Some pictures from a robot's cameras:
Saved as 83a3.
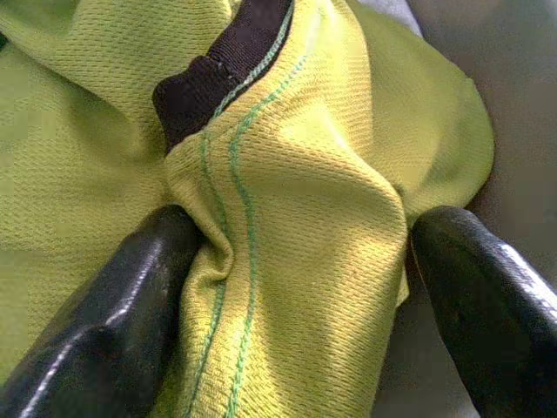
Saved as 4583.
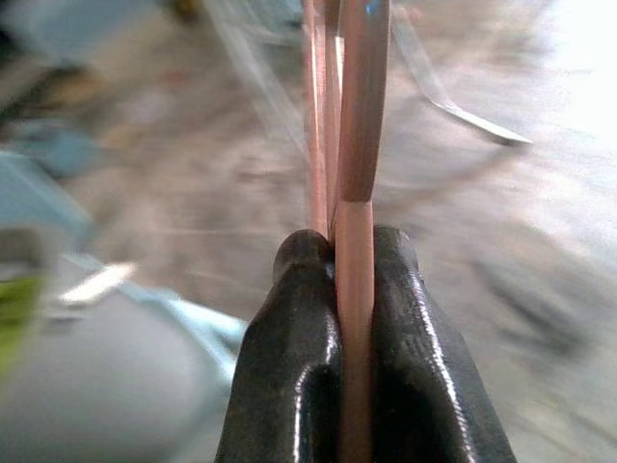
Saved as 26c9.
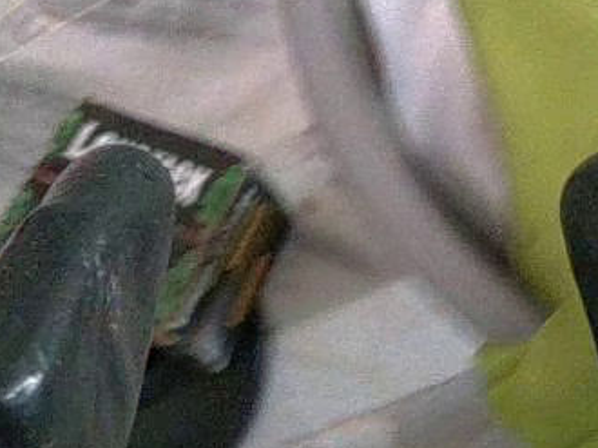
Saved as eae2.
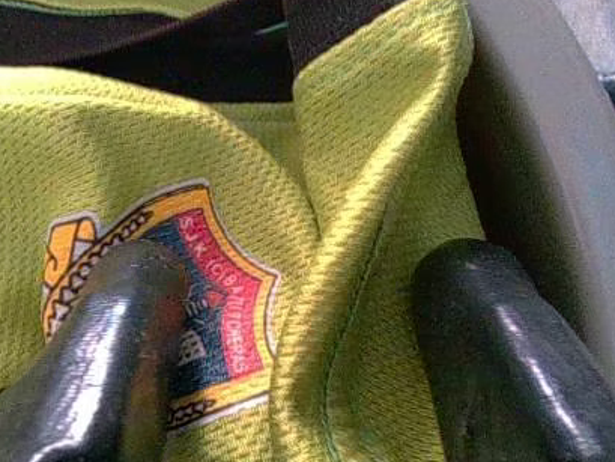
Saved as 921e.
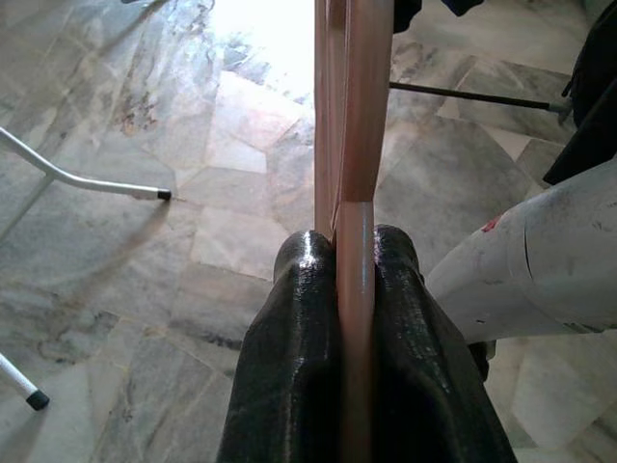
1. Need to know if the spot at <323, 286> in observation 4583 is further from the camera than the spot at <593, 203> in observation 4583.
no
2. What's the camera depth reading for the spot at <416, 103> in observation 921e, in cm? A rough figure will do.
109
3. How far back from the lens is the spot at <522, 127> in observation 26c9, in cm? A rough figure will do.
17
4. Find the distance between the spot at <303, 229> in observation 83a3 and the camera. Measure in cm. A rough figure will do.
9
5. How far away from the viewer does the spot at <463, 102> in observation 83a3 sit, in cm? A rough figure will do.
16
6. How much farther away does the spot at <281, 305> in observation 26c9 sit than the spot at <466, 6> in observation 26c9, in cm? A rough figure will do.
63
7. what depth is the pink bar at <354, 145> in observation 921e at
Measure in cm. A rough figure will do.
7
